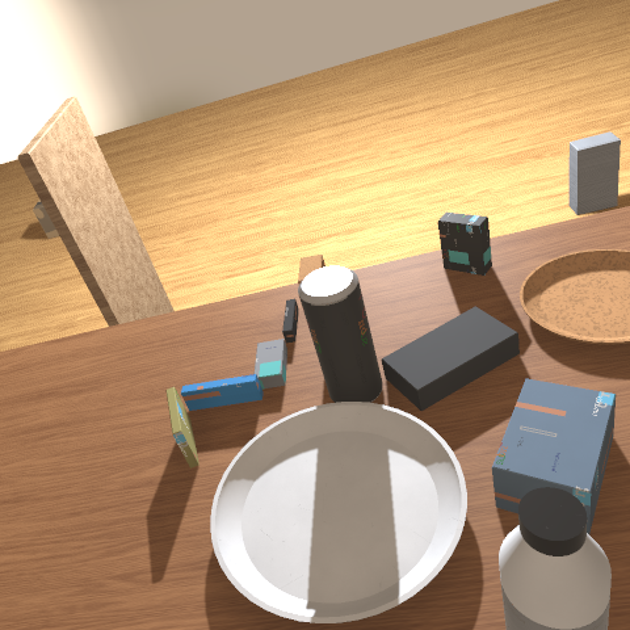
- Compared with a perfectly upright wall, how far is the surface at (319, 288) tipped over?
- Approximately 90°
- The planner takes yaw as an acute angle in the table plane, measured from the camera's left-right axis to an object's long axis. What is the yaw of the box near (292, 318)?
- Approximately 88°
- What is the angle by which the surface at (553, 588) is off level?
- Approximately 65°
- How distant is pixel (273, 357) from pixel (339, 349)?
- Approximately 12.7 cm
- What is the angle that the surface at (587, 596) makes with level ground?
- Approximately 65°
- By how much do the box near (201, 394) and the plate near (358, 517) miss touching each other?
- Approximately 5.8 cm
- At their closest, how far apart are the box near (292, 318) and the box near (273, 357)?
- Approximately 1.2 cm
